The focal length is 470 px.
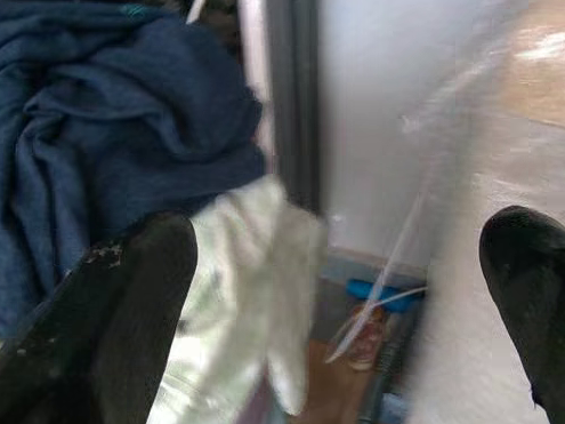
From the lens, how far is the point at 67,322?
0.064m

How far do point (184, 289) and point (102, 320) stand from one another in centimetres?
3.7

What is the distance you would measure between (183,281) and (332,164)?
861mm

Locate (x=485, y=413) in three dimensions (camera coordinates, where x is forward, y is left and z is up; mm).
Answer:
(279, -125, -123)

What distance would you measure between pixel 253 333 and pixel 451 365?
139 millimetres

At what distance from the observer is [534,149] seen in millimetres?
184

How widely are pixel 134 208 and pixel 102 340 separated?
21.5 centimetres

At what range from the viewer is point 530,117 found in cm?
17.9

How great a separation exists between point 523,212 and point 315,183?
867 mm

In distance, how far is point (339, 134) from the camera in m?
0.907

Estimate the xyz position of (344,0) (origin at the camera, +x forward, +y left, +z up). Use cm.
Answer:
(79.0, -10.6, 36.2)

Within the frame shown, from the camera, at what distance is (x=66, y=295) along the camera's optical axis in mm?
68

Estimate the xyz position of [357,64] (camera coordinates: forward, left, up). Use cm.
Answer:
(83.5, -13.6, 26.7)

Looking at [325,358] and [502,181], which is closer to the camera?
[502,181]

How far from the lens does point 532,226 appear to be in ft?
0.279

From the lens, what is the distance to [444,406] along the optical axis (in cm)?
30.1

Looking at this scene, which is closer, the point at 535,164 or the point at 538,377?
the point at 538,377

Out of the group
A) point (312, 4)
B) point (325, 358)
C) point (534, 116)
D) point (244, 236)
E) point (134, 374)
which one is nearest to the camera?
point (134, 374)

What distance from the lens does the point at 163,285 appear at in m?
0.086

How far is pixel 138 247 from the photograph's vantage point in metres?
0.078

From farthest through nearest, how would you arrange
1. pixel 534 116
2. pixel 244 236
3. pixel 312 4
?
pixel 312 4
pixel 244 236
pixel 534 116

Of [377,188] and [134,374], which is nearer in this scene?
[134,374]

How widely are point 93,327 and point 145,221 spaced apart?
0.091ft
